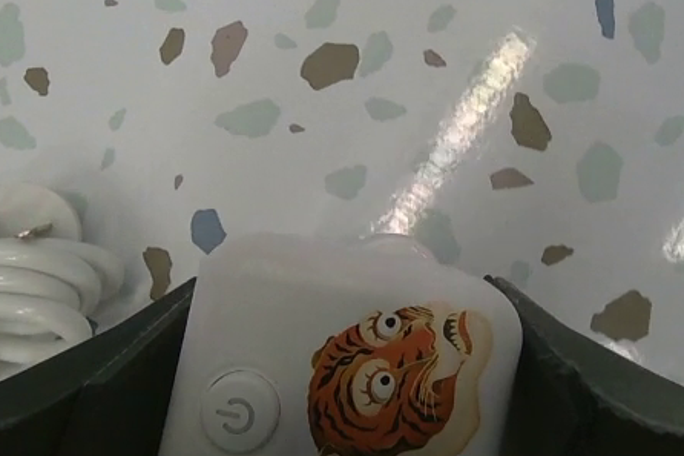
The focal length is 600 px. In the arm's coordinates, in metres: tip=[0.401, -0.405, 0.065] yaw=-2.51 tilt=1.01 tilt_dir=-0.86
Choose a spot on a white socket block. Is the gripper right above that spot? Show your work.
White socket block: at (342, 406)
Where the gripper would land: (347, 287)
Error right in the image ~ 0.009 m
Error up in the image ~ -0.019 m
Image right, in the arm's axes = (cos(yaw), sin(yaw)) = (cos(-2.51), sin(-2.51)) = (-0.807, -0.590)
Image up, in the arm's axes = (-sin(yaw), cos(yaw)) = (0.590, -0.807)
Move = error right * image right + error up * image up = 0.009 * (-0.807, -0.590) + (-0.019) * (0.590, -0.807) = (-0.018, 0.010) m
Target = tip + move = (0.401, -0.405) + (-0.018, 0.010) = (0.383, -0.395) m
Length of the move = sqrt((-0.018)**2 + 0.010**2) = 0.021 m
Lined up (within 0.02 m)? 0.021 >= 0.02, so no
